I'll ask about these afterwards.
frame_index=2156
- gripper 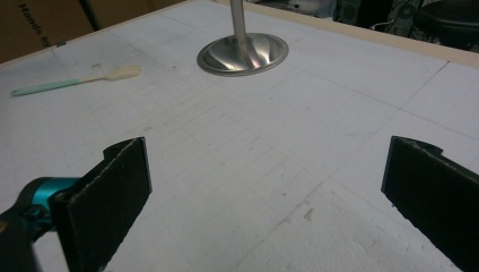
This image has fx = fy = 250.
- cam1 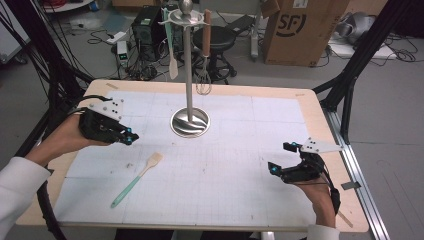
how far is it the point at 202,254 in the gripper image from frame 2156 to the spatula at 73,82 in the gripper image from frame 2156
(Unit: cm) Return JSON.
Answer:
{"answer_cm": 36.7}
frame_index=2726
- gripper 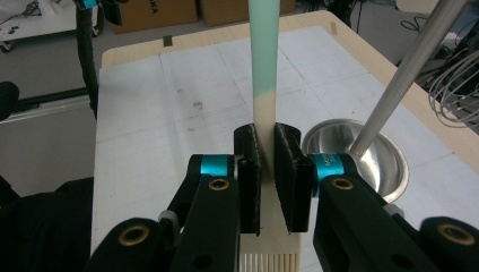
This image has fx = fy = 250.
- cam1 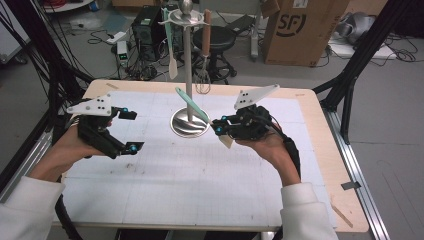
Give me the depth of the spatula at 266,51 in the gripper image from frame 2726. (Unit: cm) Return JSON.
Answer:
{"answer_cm": 8.6}
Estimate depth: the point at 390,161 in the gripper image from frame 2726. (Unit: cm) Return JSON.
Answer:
{"answer_cm": 33.9}
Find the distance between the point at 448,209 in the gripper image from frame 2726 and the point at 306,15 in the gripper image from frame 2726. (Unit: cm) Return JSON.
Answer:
{"answer_cm": 54.1}
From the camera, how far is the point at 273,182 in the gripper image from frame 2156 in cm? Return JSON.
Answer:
{"answer_cm": 21.0}
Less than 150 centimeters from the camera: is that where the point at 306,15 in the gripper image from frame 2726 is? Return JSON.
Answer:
{"answer": true}
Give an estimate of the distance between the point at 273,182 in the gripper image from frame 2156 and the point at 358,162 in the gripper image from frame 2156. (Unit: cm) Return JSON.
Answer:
{"answer_cm": 7.8}
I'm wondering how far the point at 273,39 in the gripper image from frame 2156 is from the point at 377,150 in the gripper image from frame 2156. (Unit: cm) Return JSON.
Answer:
{"answer_cm": 25.9}
